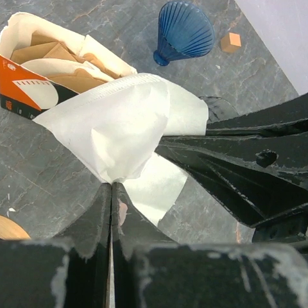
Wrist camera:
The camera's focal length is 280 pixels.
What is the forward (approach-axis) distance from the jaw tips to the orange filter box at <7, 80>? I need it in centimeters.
Around 16.9 cm
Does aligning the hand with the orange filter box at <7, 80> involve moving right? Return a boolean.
False
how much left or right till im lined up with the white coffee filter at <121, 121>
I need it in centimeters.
Right: 0.5 cm
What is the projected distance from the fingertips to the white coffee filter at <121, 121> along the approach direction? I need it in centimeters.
Around 2.7 cm
